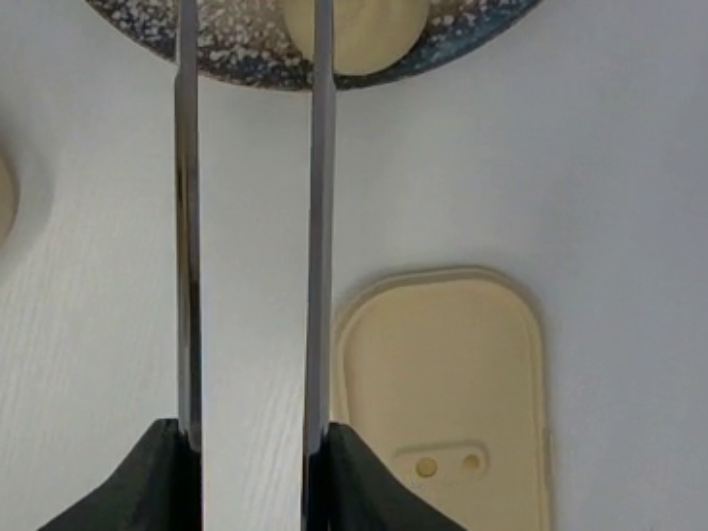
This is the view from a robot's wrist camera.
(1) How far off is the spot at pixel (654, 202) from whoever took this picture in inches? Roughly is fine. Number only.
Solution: 14
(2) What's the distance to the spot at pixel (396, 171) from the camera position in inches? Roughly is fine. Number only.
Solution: 14
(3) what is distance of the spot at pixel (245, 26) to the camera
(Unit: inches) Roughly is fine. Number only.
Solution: 13
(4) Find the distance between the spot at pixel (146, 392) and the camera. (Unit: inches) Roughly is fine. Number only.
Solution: 14
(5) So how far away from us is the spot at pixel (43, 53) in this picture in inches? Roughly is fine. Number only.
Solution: 14
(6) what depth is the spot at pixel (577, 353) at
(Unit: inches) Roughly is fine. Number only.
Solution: 15
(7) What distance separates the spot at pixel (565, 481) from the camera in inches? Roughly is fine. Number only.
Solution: 15
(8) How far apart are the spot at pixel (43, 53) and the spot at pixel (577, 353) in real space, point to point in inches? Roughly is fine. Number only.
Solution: 11
